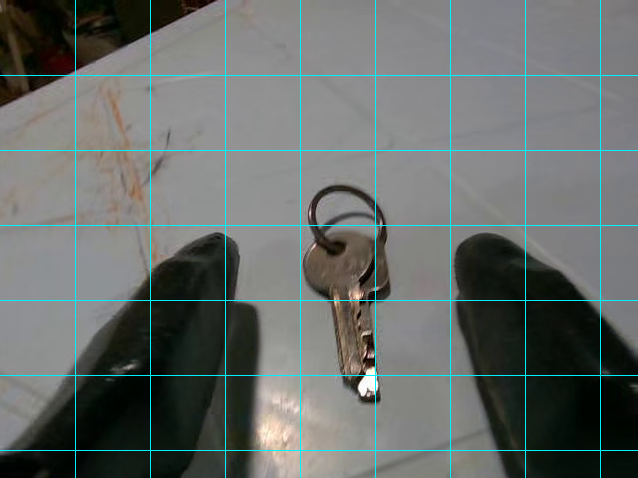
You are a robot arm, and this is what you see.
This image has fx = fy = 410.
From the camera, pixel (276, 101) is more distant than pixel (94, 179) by 4.2 centimetres.
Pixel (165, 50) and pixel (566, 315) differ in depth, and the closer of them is pixel (566, 315).
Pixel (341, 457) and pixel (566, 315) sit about 5.3 centimetres from each other.
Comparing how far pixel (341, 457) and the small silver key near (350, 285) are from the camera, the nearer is pixel (341, 457).
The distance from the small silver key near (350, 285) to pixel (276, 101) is 12.7 centimetres.
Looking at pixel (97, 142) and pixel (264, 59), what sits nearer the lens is pixel (97, 142).
